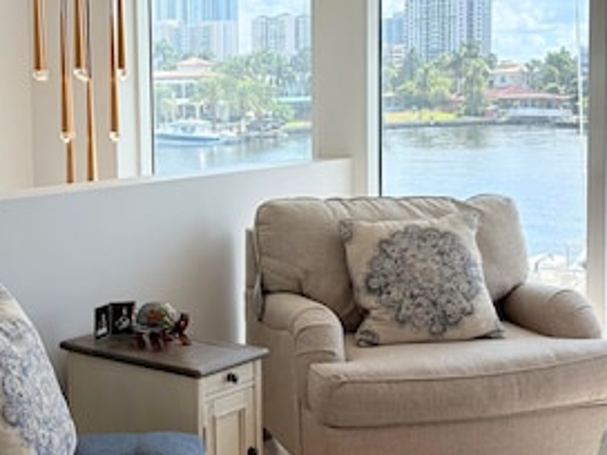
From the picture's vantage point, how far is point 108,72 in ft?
17.3

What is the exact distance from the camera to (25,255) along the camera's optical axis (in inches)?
121

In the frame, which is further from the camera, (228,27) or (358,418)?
(228,27)

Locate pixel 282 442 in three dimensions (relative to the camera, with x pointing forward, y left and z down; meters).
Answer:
(3.49, 0.08, 0.71)

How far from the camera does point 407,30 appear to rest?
180 inches

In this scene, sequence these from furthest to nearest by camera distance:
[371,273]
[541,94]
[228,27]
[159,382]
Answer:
[228,27] > [541,94] > [371,273] > [159,382]

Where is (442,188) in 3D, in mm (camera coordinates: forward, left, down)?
(4566, -584, -170)

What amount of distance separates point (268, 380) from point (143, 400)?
656 millimetres

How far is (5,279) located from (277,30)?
2.32 m

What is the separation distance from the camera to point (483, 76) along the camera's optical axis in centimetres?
443

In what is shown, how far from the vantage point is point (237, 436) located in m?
3.03

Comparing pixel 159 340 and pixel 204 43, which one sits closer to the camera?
pixel 159 340

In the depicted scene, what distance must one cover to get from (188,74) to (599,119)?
6.78 ft

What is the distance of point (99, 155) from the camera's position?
532cm

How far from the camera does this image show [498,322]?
3703 mm

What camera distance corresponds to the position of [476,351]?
3361 millimetres

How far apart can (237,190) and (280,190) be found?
291 millimetres

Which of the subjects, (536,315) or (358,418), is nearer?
(358,418)

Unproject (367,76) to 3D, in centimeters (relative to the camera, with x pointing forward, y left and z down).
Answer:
(458, -27, -65)

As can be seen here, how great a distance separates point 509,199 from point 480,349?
0.84 m

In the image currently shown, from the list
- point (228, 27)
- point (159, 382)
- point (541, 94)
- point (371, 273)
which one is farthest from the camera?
point (228, 27)

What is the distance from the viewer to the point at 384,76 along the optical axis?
15.3 ft

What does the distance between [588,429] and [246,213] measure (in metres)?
1.43
